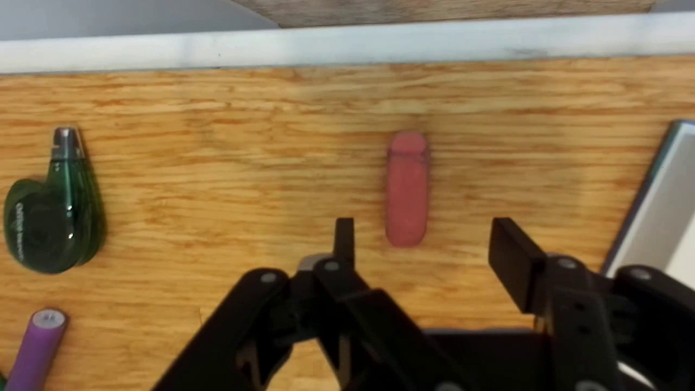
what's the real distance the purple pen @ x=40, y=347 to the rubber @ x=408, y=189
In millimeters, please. 254 mm
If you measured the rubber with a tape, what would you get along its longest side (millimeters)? 57 mm
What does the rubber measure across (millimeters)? 20 mm
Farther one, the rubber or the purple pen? the purple pen
